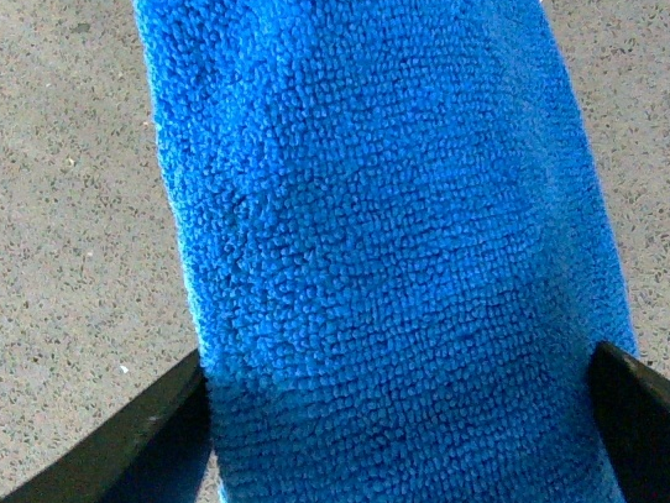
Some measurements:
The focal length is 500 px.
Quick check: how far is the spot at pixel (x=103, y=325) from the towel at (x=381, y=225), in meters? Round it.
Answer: 0.24 m.
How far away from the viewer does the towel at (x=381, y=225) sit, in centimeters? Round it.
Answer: 8 cm.
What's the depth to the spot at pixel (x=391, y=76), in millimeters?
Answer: 87 mm.
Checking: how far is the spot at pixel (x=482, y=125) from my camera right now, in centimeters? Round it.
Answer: 9 cm.
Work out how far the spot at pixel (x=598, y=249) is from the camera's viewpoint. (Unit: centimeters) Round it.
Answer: 12 cm.
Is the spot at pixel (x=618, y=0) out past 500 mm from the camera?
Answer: No.
